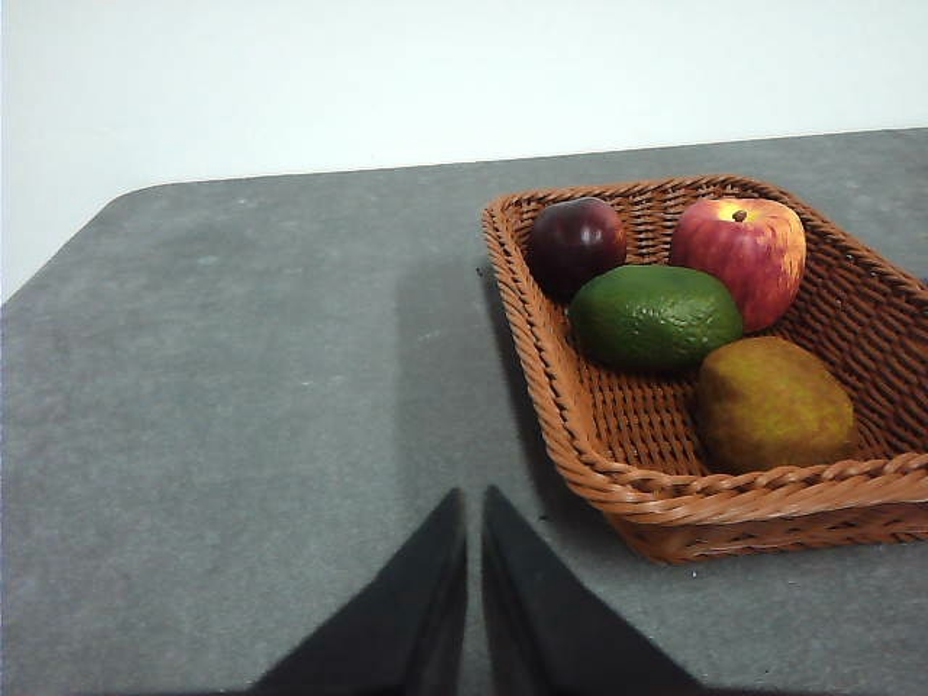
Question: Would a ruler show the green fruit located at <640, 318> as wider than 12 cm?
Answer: no

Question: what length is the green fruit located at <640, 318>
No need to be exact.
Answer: about 8 cm

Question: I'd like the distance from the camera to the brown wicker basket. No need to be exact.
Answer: about 31 cm

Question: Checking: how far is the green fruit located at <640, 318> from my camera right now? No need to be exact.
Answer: about 32 cm

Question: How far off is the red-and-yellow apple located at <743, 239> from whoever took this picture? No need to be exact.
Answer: about 34 cm

